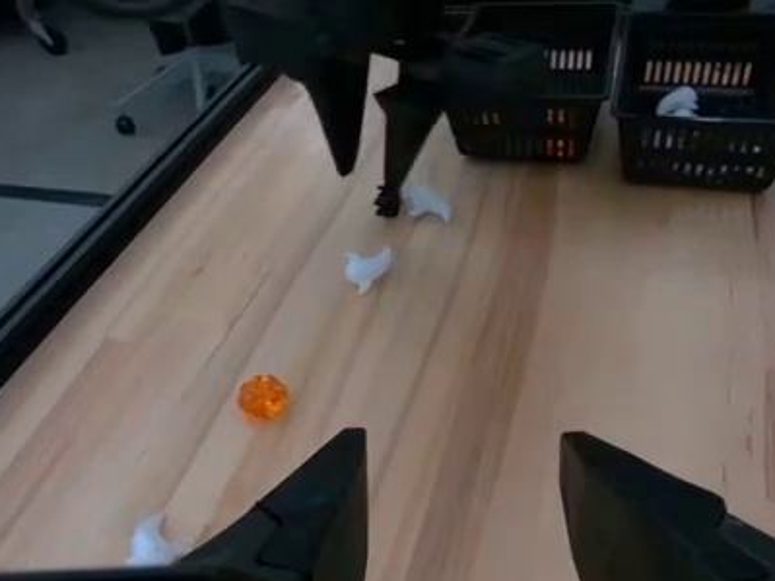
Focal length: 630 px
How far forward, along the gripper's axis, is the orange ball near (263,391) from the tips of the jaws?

Around 18.4 cm.

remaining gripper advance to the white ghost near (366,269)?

Around 25.8 cm.

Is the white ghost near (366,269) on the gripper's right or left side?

Left.

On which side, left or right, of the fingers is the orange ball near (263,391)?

Left.

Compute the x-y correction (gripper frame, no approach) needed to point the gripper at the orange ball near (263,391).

Left: 9.3 cm; down: 6.5 cm.

